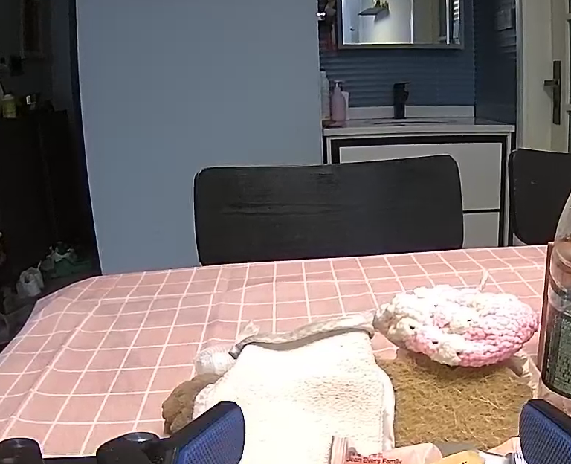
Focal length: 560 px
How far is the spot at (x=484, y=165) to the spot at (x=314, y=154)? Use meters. around 0.700 m
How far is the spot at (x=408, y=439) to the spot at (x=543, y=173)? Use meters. around 0.702 m
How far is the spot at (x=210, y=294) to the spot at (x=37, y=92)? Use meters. around 3.768 m
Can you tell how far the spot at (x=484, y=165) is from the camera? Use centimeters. around 214.9 cm
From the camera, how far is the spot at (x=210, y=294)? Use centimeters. around 69.0 cm
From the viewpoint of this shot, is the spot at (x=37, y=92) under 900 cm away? yes
